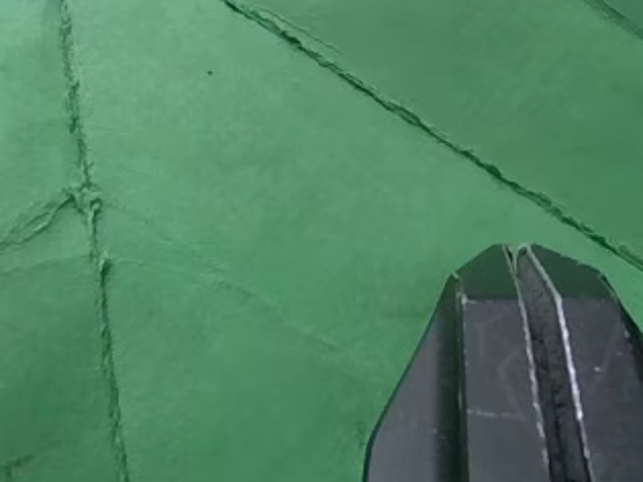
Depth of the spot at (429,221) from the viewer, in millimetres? Approx. 109 mm.
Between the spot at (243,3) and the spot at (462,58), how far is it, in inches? Approx. 1.3 in.
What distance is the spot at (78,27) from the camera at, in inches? Approx. 4.3 in.
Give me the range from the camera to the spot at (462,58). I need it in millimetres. Approx. 121 mm.
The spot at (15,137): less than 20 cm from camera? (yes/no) Yes.
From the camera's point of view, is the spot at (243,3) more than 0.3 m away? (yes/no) No.
